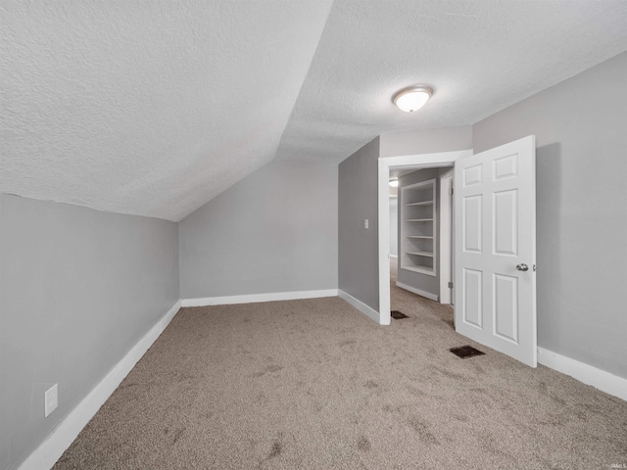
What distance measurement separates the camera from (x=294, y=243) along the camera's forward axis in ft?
14.5

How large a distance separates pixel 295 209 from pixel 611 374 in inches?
147

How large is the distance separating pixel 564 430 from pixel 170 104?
8.83 feet

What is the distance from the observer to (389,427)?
152 centimetres

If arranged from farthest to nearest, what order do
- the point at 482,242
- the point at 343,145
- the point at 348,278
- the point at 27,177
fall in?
1. the point at 348,278
2. the point at 343,145
3. the point at 482,242
4. the point at 27,177

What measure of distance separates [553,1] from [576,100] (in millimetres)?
1041

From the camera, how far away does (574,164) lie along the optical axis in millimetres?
2037

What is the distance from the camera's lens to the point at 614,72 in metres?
1.79

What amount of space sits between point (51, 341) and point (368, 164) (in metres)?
3.27

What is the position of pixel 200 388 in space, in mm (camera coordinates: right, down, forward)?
(-806, 1093, 1913)

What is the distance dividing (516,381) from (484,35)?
2336 mm

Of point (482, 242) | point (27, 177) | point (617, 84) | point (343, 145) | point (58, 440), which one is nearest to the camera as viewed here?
point (27, 177)

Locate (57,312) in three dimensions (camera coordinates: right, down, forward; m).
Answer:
(-1.30, 0.39, 1.36)

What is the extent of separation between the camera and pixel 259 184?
4.25 m

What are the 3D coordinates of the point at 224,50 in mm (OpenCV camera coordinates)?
(-405, -843, 1226)

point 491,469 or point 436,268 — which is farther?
point 436,268

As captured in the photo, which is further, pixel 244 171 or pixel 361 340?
pixel 244 171

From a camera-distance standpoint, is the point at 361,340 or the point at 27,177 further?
the point at 361,340

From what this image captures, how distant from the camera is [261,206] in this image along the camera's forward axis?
4.27 meters

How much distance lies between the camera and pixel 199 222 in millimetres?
4051

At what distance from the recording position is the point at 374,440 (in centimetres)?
143

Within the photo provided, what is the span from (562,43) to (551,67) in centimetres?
29

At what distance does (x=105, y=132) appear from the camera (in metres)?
1.14
